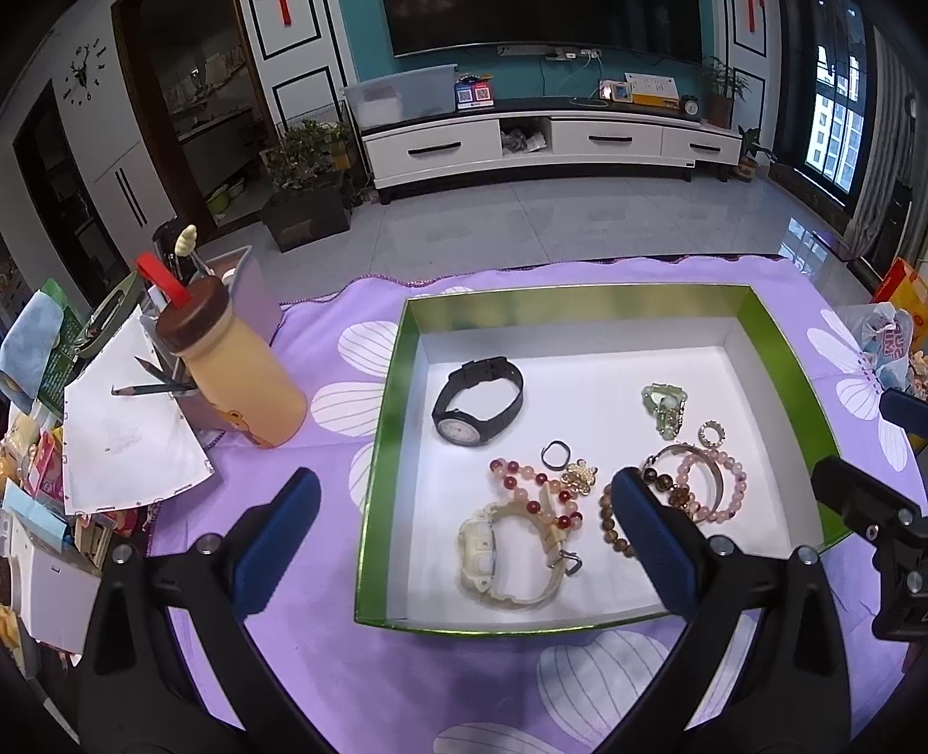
Relative to the black watch, the tan bottle is on the left in the image.
In this picture, the green-rimmed box at [587, 347] is positioned, with respect to the tan bottle, to the right.
